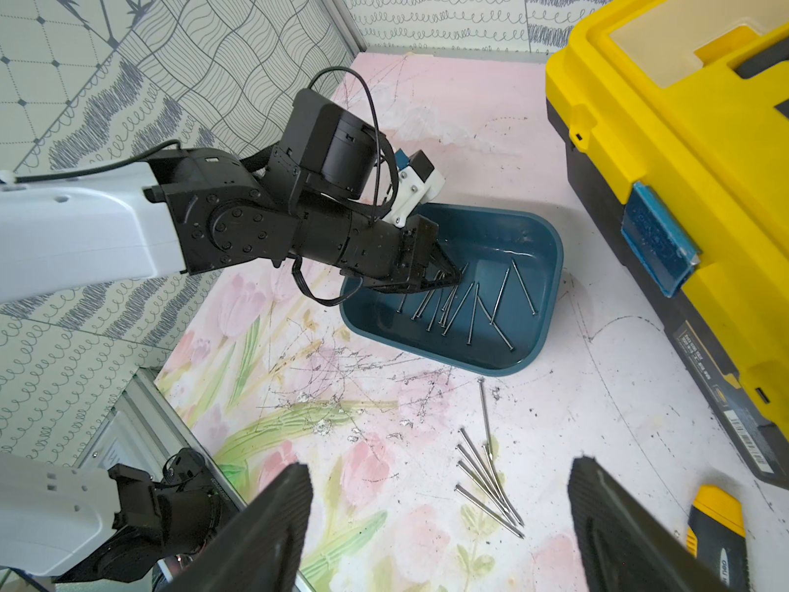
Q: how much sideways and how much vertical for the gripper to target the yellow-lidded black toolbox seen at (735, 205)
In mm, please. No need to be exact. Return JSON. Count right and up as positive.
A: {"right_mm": 157, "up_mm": 46}
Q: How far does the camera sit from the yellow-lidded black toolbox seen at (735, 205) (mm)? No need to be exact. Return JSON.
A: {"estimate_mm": 175}
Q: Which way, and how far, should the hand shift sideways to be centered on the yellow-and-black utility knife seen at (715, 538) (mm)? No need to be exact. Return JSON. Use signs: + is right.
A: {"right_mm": 209}
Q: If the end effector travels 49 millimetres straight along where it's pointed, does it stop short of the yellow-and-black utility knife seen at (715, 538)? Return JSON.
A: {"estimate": true}
